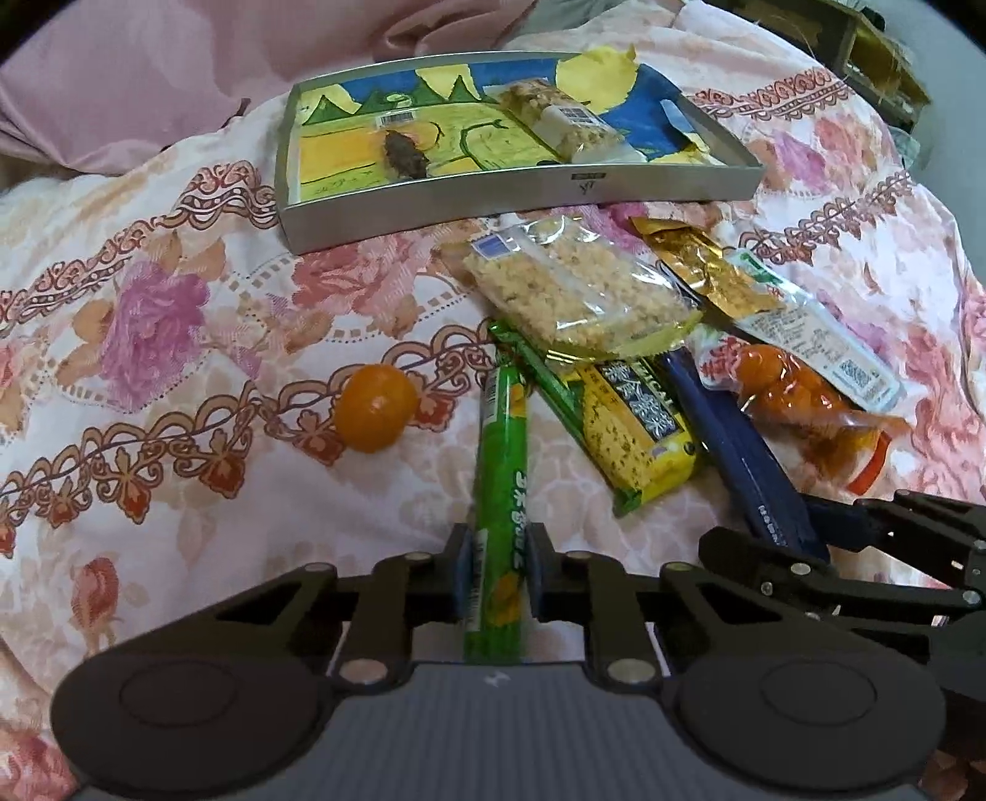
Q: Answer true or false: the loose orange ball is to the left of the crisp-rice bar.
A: true
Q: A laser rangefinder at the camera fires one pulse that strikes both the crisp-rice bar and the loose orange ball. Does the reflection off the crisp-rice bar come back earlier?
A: no
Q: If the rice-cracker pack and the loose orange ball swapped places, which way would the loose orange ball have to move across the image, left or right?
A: right
